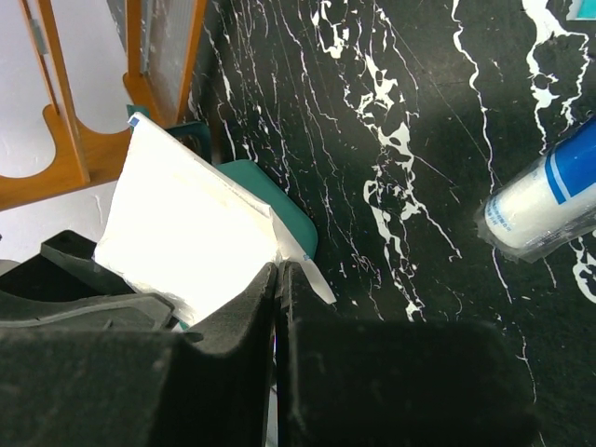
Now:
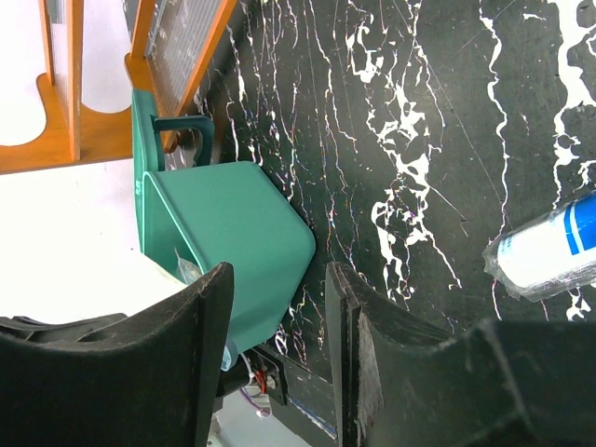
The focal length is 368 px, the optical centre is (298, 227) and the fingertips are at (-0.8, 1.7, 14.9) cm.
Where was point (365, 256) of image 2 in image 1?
[365, 238]
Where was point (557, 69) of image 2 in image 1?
[521, 3]
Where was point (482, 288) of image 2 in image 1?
[483, 255]
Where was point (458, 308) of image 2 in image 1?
[462, 280]
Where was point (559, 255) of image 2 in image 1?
[545, 207]
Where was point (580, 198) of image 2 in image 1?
[560, 141]
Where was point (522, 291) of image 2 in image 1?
[517, 253]
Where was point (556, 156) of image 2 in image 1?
[535, 100]
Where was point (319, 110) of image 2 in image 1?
[299, 95]
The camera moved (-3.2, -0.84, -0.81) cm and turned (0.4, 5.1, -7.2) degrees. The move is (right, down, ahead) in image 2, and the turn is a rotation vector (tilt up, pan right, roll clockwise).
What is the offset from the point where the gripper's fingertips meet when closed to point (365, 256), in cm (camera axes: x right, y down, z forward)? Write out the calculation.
In image 1: (365, 238)
Lens distortion: small
Without the rotation = (365, 238) rotated by (-0.4, -5.1, 7.2) degrees = (330, 247)
Parallax in x = 330 - 365 = -35 px
Pixels from centre = 330 - 298 = 32 px
Depth = (focal length × move right - pixels from centre × move ahead) / parallax = (368 × (-3.2) - 32 × (-0.81)) / (-35) = (-1177.6 - (-25.92)) / (-35) = -1151.68 / (-35) = 32.9 cm
Right of the camera = (x - centre x) × depth / focal length = (365 - 298) × 32.9 / 368 = 6.0 cm
Down from the camera = (y - centre y) × depth / focal length = (256 - 227) × 32.9 / 368 = 2.6 cm
Offset = (right, down, depth) - fingertips = (6.0, 2.6, 32.9) - (-0.8, 1.7, 14.9) = (6.8, 0.9, 18.0) cm
Between the fingers? no
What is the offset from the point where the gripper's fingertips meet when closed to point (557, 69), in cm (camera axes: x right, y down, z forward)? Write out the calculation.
In image 1: (521, 3)
Lens distortion: small
Without the rotation = (521, 3) rotated by (-0.4, -5.1, 7.2) degrees = (502, 44)
Parallax in x = 502 - 557 = -55 px
Pixels from centre = 502 - 298 = 204 px
Depth = (focal length × move right - pixels from centre × move ahead) / parallax = (368 × (-3.2) - 204 × (-0.81)) / (-55) = (-1177.6 - (-165.24)) / (-55) = -1012.36 / (-55) = 18.4 cm
Right of the camera ≈ 13.1 cm
Down from the camera ≈ -8.0 cm
Offset = (right, down, depth) - fingertips = (13.1, -8.0, 18.4) - (-0.8, 1.7, 14.9) = (13.9, -9.7, 3.5) cm
Between the fingers? no
